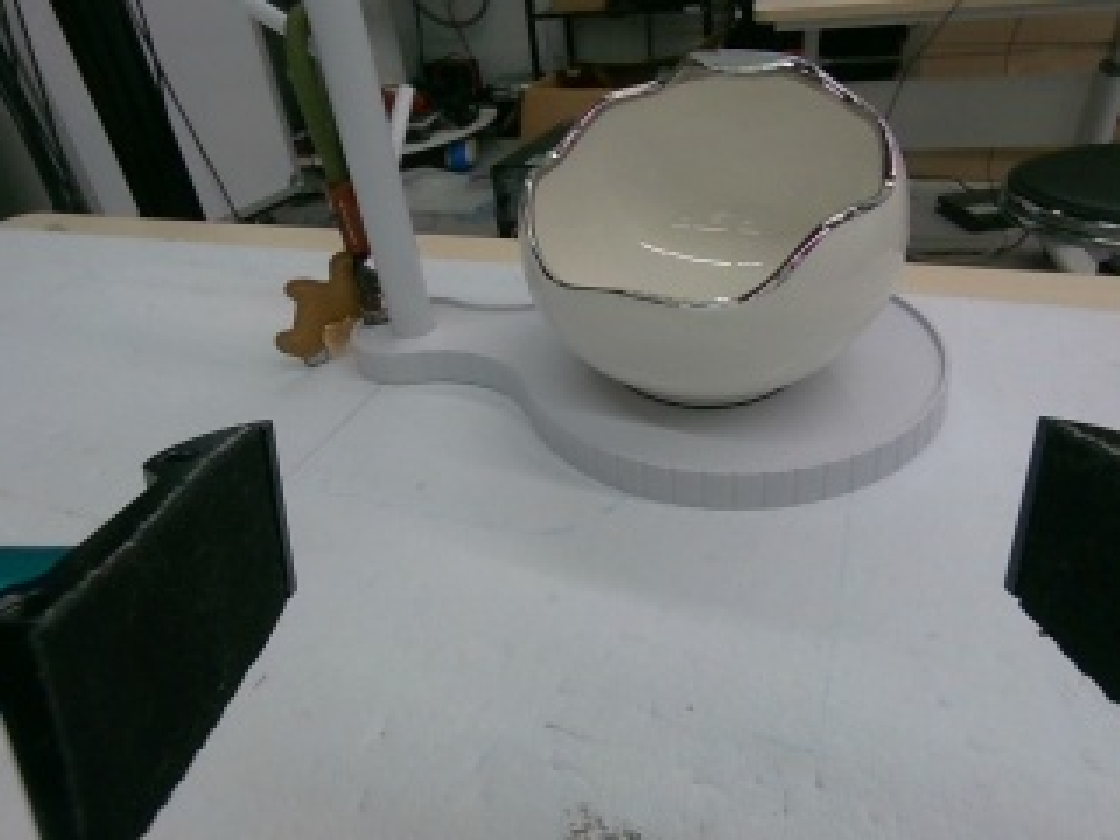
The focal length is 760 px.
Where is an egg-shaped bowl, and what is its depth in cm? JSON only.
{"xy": [712, 201], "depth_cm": 29.8}
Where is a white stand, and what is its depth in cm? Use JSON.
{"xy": [785, 449], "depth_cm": 25.6}
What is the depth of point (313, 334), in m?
0.354
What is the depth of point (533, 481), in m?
0.276
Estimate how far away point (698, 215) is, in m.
0.300
